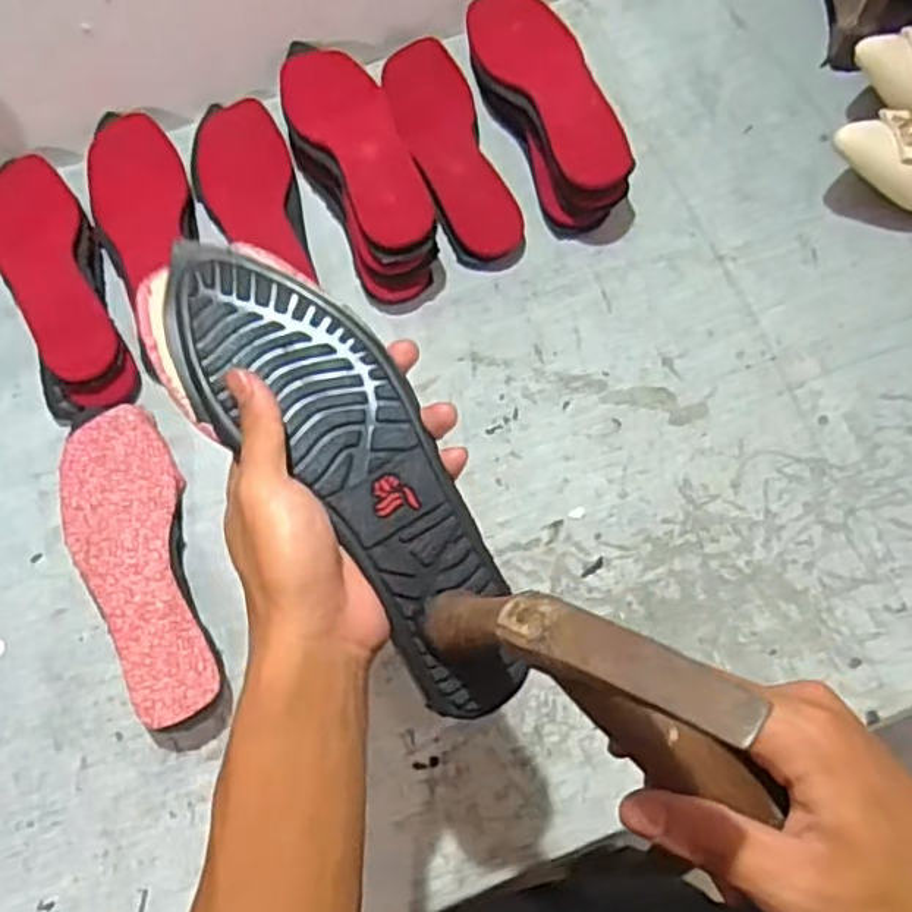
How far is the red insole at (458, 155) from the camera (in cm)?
72.8
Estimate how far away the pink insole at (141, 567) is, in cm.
60.3
